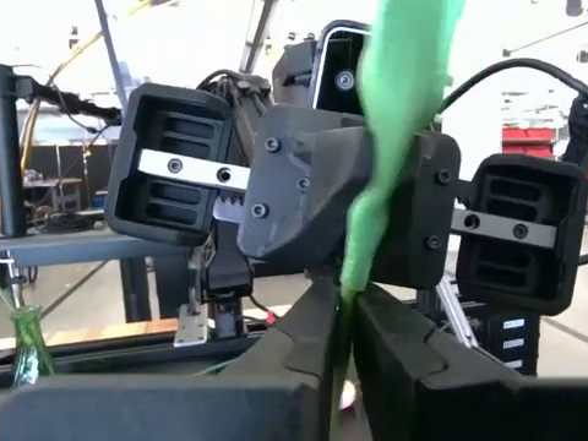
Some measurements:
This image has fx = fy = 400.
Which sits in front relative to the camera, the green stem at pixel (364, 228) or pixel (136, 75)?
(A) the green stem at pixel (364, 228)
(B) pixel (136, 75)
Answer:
A
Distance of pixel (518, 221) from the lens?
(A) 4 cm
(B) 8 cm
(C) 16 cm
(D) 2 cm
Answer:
C
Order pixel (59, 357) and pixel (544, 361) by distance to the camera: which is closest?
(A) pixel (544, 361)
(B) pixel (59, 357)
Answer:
B
